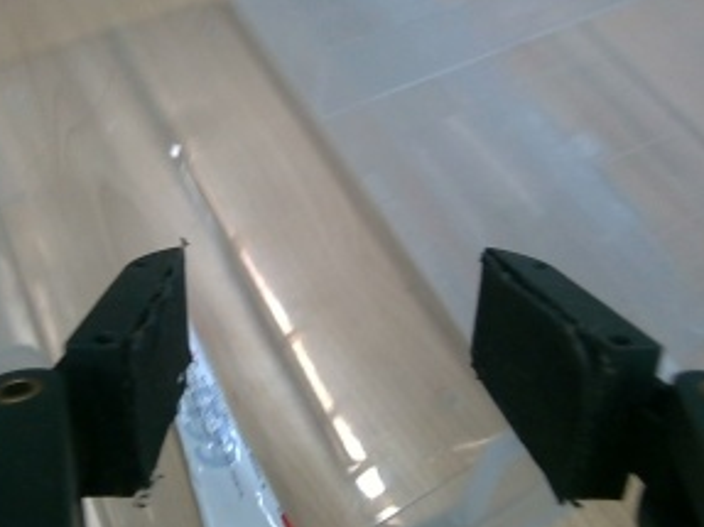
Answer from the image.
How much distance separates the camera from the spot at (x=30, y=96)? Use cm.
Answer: 27.0
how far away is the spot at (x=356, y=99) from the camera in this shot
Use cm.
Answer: 30.3
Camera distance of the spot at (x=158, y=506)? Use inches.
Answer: 8.0
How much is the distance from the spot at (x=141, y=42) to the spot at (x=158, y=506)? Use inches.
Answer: 9.8
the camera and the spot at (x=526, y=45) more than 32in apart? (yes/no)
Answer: no
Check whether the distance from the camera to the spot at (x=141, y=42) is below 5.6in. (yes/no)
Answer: no
